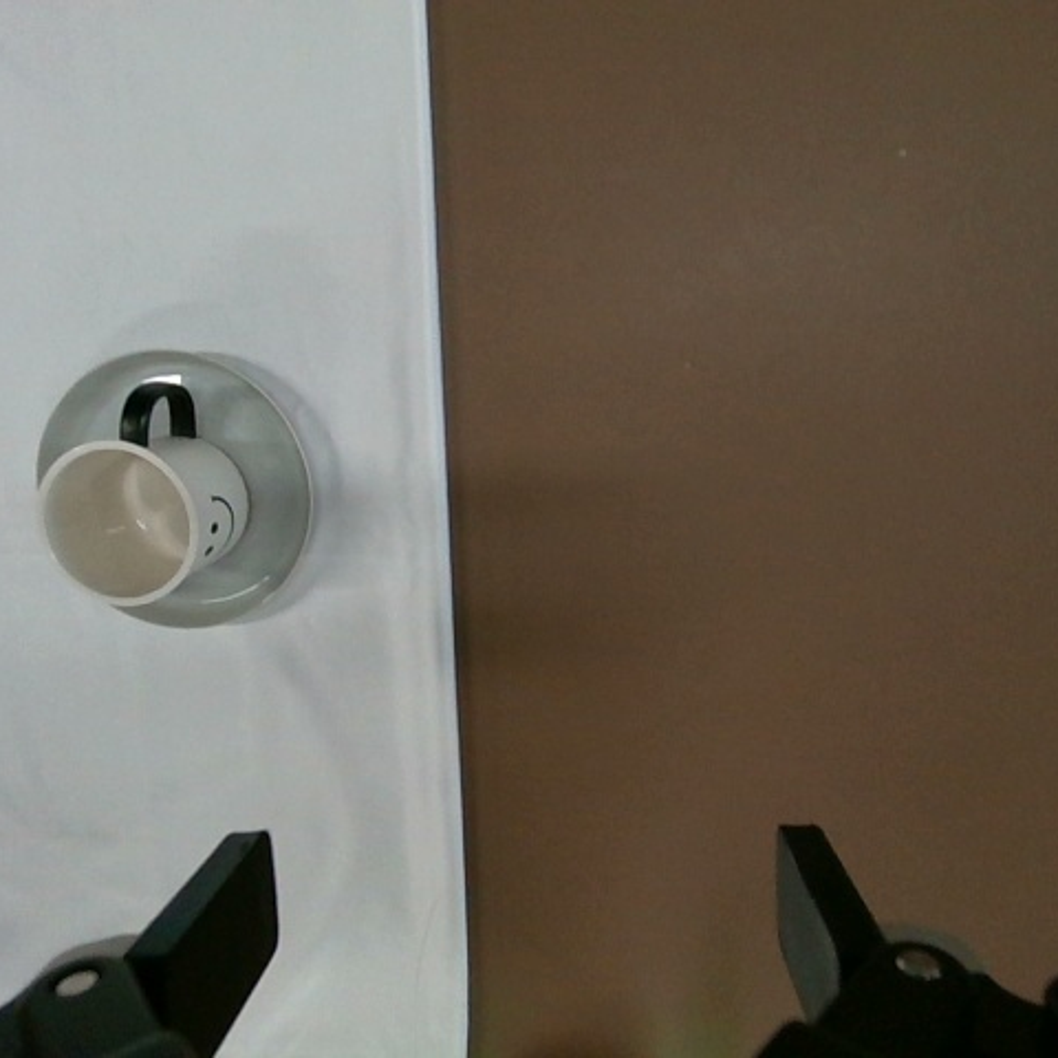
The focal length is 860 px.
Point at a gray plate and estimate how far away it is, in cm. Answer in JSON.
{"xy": [236, 417], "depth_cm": 55.1}
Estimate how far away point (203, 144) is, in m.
0.524
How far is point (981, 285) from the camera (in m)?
0.514
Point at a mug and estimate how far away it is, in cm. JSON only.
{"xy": [139, 512], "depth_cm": 55.3}
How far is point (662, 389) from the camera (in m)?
0.538
